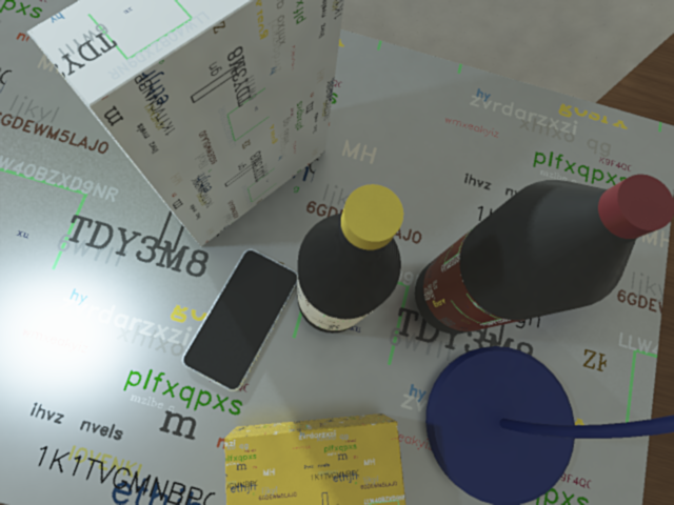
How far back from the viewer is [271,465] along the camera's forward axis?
16.18 inches

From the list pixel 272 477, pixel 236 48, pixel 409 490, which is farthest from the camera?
pixel 409 490

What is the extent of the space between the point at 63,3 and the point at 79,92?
1.496 ft

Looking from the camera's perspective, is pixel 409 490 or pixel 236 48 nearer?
pixel 236 48

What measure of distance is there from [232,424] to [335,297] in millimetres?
245

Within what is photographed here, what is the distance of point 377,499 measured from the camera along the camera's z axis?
0.41m

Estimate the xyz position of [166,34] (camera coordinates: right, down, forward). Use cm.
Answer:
(-9.2, -11.8, 26.1)

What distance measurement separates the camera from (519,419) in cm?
49.9

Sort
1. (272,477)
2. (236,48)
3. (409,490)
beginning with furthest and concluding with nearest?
(409,490) → (272,477) → (236,48)

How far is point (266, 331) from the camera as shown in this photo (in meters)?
0.51

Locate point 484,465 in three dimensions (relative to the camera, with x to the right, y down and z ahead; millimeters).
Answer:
(149, 215, 486)

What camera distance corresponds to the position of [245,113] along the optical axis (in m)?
0.37

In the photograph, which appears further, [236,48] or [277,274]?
[277,274]

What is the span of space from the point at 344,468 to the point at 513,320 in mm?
191

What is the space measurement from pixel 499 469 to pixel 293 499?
0.22 metres

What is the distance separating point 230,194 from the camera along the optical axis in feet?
1.54

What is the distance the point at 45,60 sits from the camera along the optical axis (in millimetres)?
572

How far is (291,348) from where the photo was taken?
51.5 cm

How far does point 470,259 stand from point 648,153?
399 millimetres

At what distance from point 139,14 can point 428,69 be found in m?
0.42

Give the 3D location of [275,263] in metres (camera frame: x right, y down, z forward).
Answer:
(-0.067, 0.012, 0.527)

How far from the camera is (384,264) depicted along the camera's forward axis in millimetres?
313
